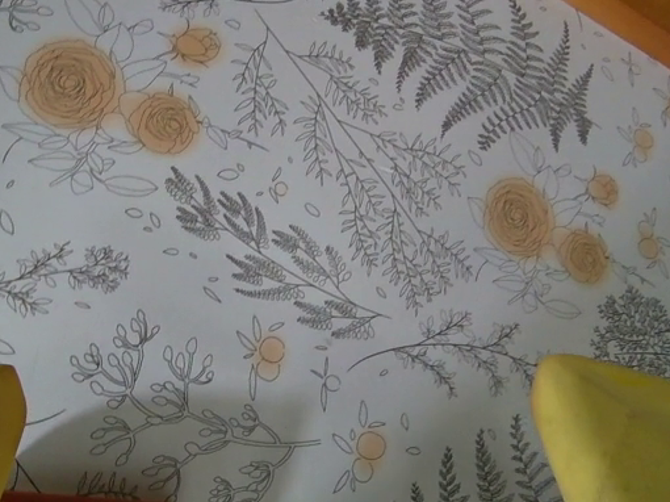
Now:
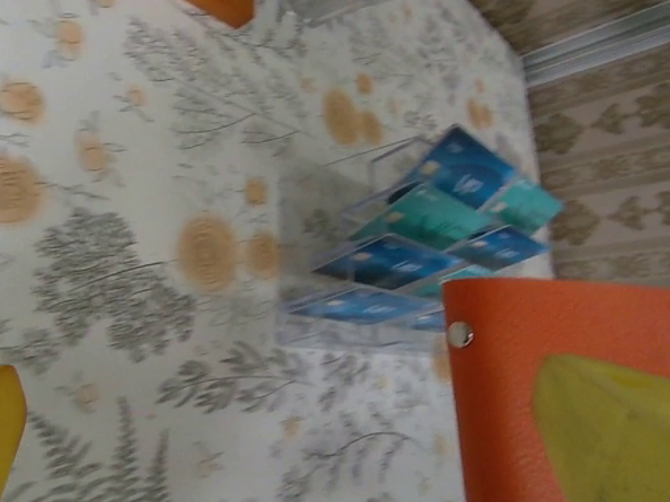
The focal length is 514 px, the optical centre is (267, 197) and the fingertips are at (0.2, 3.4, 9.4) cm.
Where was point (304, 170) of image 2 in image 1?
out of view
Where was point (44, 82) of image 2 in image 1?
[620, 177]
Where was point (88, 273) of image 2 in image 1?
[632, 345]
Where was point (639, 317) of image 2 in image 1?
out of view
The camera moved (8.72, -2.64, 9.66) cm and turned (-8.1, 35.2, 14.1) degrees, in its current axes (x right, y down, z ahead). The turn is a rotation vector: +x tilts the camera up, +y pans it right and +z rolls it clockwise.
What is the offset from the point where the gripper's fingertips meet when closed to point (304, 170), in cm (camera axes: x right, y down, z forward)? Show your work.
Same point in image 1: out of view, so can't triangulate
Estimated depth ≈ 34.6 cm
Right of the camera = (x - centre x) * depth / focal length = (304 - 267) * 34.6 / 514 = 2.5 cm
Down from the camera = (y - centre y) * depth / focal length = (170 - 197) * 34.6 / 514 = -1.8 cm
Offset = (right, down, depth) - fingertips = (2.5, -1.8, 34.6) - (0.2, 3.4, 9.4) = (2.3, -5.2, 25.2) cm
Would closing now pinch that exact spot? no
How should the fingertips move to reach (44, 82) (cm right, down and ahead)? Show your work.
Same point in image 1: (620, 177)
Lens distortion: small
Corrected for the turn = (620, 177) rotated by (8.1, -35.2, -14.1) degrees = (245, 75)
Shift in x = 245 - 44 = 201 px
Pixels from centre = 245 - 267 = -22 px
Depth = (focal length * move right - pixels from centre * move ahead) / shift = (514 * 8.72 - (-22) * 9.66) / 201 = (4482.08 - (-212.52)) / 201 = 4694.6 / 201 = 23.4 cm
Right of the camera = (x - centre x) * depth / focal length = (44 - 267) * 23.4 / 514 = -10.2 cm
Down from the camera = (y - centre y) * depth / focal length = (82 - 197) * 23.4 / 514 = -5.2 cm
Offset = (right, down, depth) - fingertips = (-10.2, -5.2, 23.4) - (0.2, 3.4, 9.4) = (-10.4, -8.6, 14.0) cm
Would closing now pinch that exact spot? no
